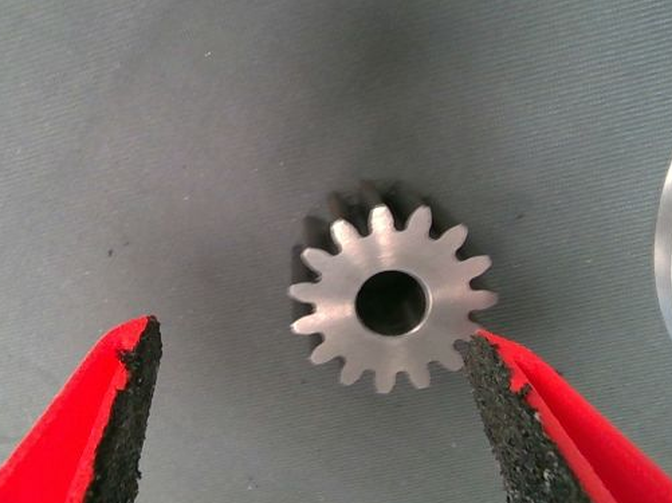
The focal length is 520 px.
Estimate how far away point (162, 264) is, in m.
0.132
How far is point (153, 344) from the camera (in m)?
0.096
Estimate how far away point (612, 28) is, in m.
0.113
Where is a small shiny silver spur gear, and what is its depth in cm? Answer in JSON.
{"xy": [357, 298], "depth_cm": 11.5}
